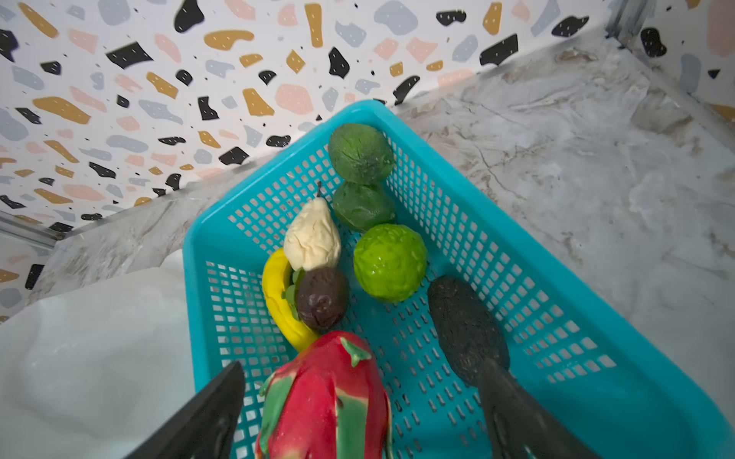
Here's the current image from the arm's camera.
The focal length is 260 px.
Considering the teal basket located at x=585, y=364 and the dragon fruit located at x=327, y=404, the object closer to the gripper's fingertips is the dragon fruit.
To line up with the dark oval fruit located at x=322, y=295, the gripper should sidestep left.
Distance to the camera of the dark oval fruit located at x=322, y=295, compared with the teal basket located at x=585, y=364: farther.
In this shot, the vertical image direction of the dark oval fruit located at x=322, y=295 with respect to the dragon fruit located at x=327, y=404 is up.
